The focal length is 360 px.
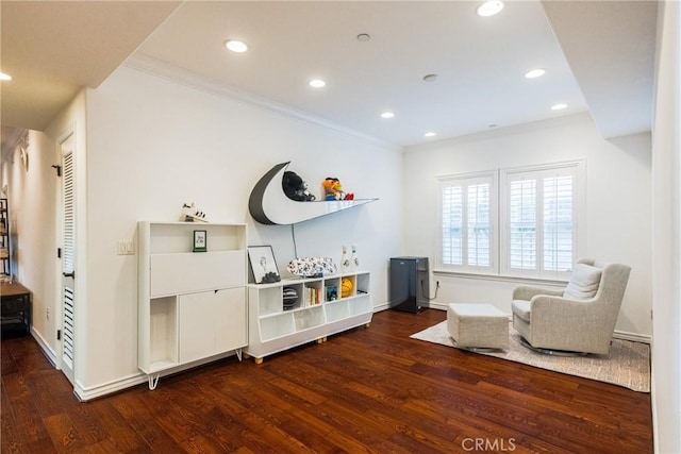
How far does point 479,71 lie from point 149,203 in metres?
3.21

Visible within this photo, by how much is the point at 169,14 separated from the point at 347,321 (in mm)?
3630

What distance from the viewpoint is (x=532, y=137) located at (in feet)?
16.4

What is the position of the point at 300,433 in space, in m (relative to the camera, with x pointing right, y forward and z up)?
(-0.26, 2.30, -1.34)

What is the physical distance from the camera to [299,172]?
14.7 feet

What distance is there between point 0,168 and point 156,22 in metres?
7.62

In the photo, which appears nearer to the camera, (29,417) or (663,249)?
(663,249)

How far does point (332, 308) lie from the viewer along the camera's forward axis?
4492mm

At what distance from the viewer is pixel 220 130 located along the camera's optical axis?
3.63 meters

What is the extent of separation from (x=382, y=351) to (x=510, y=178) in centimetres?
318

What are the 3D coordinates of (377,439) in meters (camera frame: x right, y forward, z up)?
(0.23, 2.23, -1.33)

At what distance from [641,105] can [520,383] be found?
269 centimetres

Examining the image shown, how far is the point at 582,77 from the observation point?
8.49 ft

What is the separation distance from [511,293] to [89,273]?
5098mm

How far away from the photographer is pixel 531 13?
2391 millimetres

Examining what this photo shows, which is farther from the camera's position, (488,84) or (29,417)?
(488,84)

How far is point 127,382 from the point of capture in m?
2.96

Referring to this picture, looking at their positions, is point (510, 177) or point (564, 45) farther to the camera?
point (510, 177)

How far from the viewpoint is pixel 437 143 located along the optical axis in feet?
19.4

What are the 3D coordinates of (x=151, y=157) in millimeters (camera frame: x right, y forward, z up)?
(-1667, 3137, 611)

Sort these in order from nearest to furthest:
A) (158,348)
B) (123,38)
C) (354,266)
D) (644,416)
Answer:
(123,38) < (644,416) < (158,348) < (354,266)

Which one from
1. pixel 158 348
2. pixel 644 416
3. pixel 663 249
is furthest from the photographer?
pixel 158 348

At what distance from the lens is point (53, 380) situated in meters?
3.14
